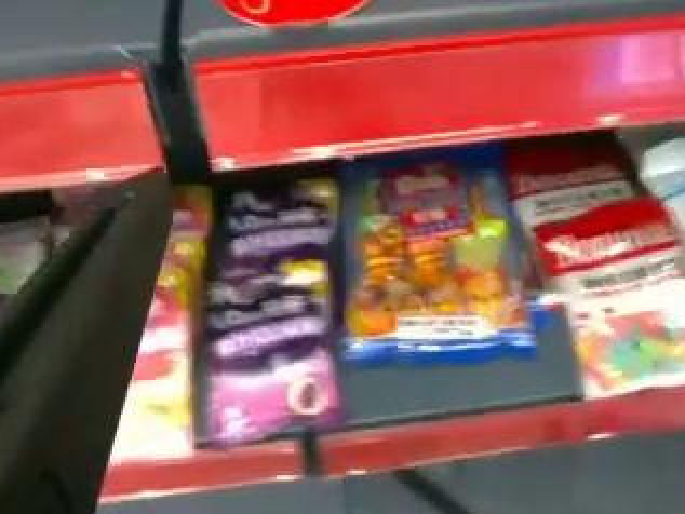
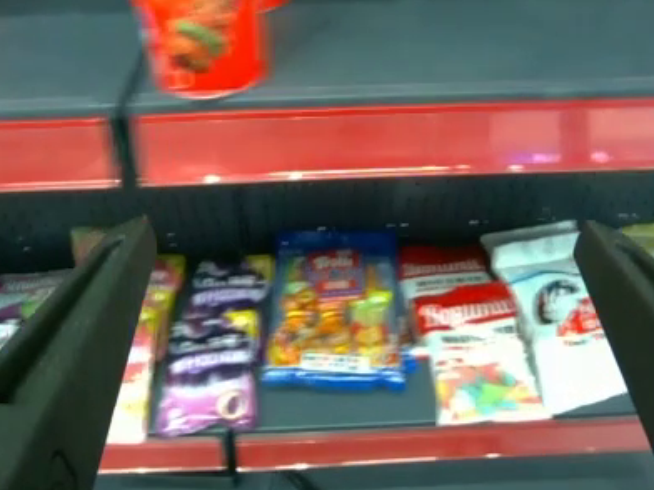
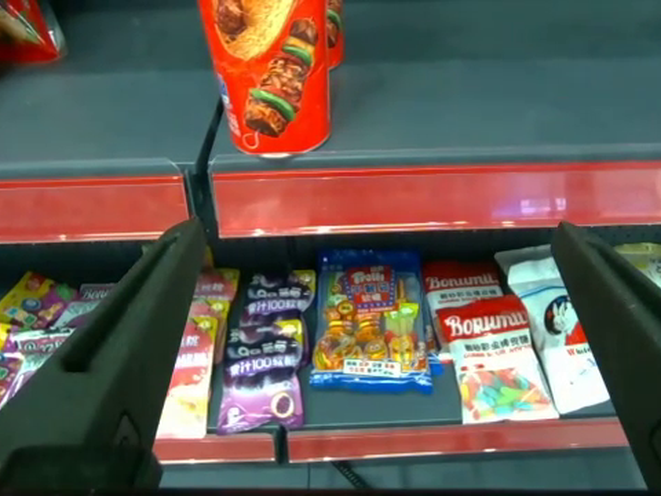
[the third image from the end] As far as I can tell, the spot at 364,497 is 92 cm from the camera.
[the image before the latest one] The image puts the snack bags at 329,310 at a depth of 65 cm.
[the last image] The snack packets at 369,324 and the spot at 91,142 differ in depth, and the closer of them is the spot at 91,142.
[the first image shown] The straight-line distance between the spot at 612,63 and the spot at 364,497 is 78 cm.
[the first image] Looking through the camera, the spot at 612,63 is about 24 cm away.
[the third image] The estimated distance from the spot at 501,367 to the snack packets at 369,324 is 18 cm.
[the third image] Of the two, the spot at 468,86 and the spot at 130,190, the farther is the spot at 468,86.
